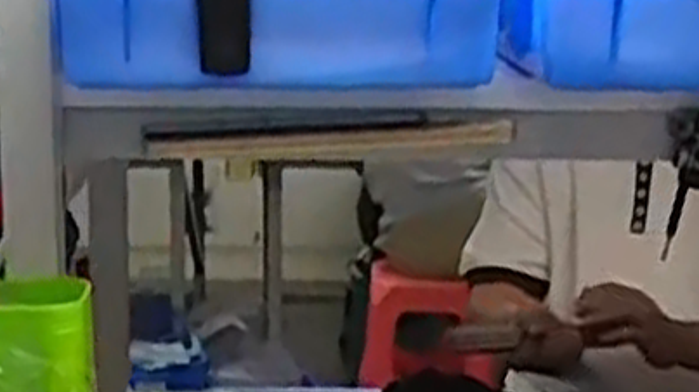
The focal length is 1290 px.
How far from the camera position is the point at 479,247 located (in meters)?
1.725

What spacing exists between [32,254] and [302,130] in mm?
165

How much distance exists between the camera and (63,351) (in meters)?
0.647

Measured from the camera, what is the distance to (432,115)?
709mm

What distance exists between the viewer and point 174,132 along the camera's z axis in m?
0.722

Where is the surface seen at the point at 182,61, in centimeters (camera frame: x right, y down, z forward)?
(-8.1, -6.6, 62.6)

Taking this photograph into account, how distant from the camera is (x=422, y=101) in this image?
0.701 metres

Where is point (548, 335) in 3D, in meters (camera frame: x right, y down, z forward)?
(0.214, 0.151, 1.409)

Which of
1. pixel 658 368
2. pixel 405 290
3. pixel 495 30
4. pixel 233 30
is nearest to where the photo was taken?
pixel 233 30

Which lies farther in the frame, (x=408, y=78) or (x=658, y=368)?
(x=658, y=368)

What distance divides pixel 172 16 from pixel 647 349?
3.294 ft

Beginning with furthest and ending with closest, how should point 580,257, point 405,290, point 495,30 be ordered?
point 405,290, point 580,257, point 495,30

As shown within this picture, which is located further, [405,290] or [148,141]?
[405,290]

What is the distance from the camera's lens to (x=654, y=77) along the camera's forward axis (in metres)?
0.693

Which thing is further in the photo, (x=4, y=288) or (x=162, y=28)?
(x=4, y=288)

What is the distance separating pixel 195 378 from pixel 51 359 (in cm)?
231.9

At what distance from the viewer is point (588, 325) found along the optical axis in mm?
1425

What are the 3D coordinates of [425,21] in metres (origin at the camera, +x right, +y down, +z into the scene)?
(0.038, -0.087, 0.652)

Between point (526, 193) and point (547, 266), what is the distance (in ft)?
0.420

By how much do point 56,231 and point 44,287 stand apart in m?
0.031

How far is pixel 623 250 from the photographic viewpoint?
1638 millimetres

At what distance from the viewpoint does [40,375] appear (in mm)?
647

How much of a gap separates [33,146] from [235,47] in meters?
0.150
